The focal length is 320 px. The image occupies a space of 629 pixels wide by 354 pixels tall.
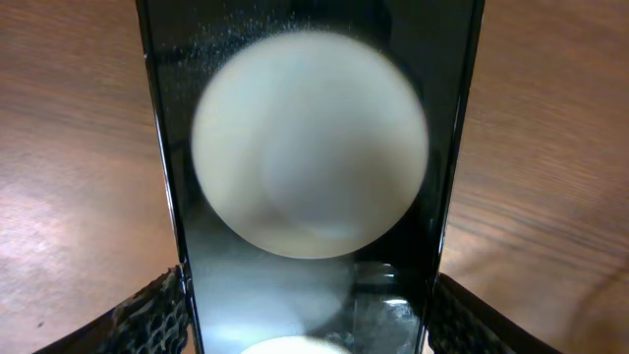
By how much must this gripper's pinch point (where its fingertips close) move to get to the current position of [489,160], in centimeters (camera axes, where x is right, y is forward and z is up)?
(12.8, 13.6, 4.7)

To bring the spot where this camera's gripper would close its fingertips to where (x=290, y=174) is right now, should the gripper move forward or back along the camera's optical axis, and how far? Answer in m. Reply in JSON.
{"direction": "back", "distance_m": 0.019}

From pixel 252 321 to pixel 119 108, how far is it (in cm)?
18.0

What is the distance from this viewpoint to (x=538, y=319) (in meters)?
0.273

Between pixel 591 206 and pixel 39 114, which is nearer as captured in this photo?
pixel 39 114

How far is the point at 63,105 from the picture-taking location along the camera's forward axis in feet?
0.665

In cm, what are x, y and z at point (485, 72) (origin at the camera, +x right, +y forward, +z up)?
(11.5, 21.3, 7.2)

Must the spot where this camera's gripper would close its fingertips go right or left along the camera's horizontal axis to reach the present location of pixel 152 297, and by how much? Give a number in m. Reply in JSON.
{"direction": "left", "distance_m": 0.037}

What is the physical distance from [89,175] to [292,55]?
0.211 m

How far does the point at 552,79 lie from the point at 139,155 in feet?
0.943

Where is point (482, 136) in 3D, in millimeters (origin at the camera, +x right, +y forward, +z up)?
(119, 225, 30)

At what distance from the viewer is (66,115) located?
0.204 meters

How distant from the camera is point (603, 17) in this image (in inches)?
8.19

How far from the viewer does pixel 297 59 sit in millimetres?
69

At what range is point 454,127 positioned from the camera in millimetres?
77

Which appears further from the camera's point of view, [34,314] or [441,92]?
[34,314]

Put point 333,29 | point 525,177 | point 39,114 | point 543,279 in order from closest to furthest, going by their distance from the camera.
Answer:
point 333,29 < point 39,114 < point 525,177 < point 543,279

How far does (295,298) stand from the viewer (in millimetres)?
88

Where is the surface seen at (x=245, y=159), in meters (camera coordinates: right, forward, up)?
(-0.016, 0.075, 0.004)

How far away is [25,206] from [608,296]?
1.518ft

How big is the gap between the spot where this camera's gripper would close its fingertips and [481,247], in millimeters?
204

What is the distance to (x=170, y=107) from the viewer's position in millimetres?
71

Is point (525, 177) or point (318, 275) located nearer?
point (318, 275)

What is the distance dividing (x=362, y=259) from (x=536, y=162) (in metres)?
0.215

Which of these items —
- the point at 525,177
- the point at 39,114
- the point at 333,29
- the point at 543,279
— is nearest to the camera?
the point at 333,29

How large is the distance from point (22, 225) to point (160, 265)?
0.319 ft

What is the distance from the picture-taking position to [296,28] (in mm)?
67
